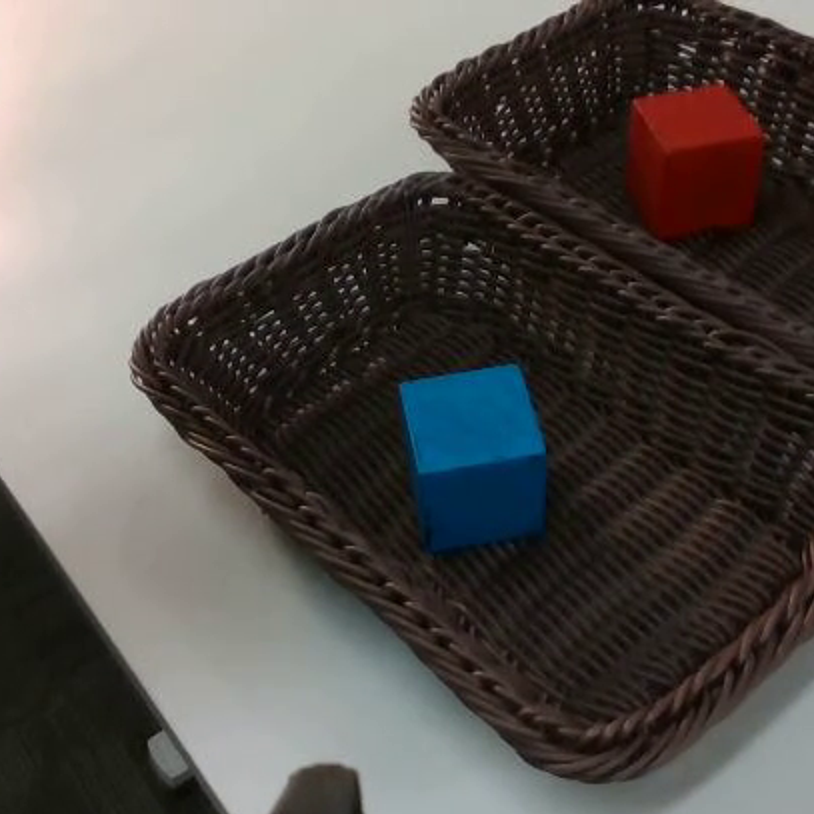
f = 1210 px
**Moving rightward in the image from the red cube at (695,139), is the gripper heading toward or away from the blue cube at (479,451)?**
Away from.

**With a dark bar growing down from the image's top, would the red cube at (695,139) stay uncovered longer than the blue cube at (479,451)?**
No.

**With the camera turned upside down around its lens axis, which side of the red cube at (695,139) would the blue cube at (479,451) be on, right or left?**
Right.

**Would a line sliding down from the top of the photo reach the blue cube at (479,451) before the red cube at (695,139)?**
No.

